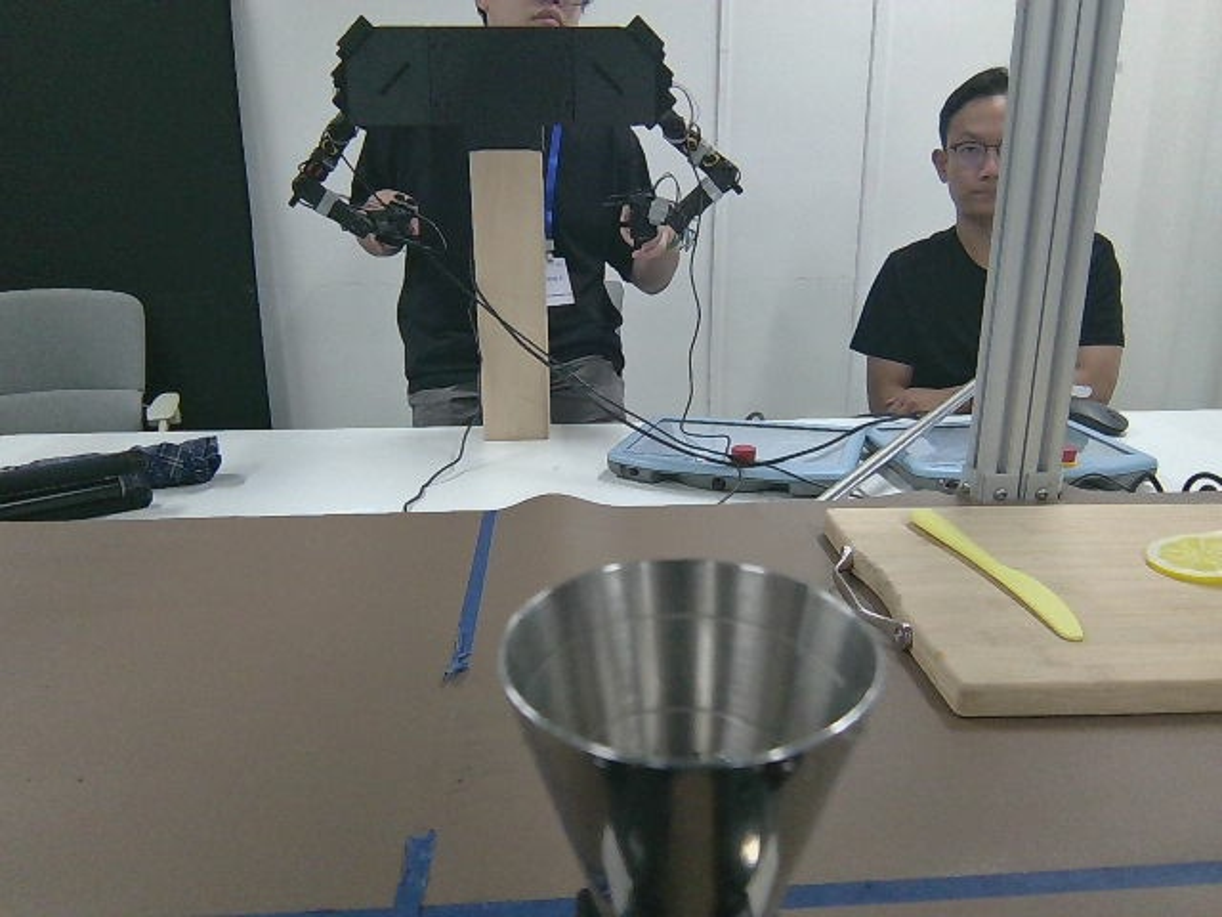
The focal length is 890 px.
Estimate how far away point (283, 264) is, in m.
2.385
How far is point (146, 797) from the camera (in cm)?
35.2
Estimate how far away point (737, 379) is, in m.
2.612
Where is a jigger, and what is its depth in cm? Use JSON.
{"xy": [694, 696], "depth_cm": 17.2}
